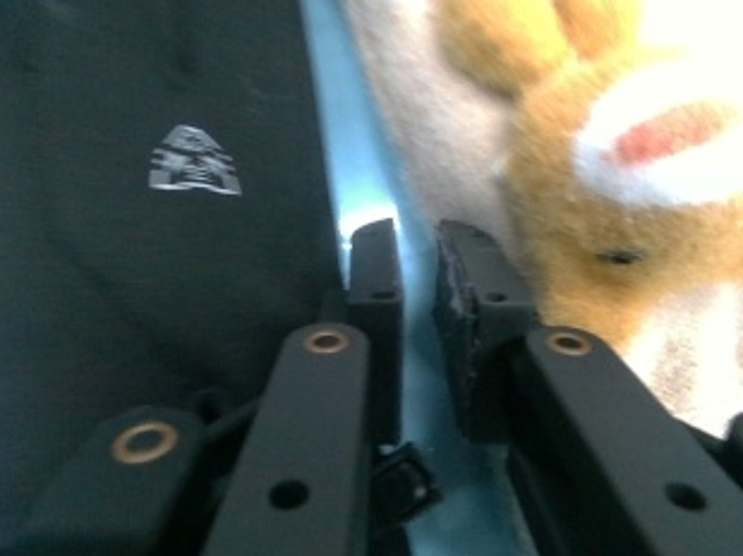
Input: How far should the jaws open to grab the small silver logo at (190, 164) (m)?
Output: 0.015 m
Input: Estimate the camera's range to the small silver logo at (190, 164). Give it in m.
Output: 0.104 m
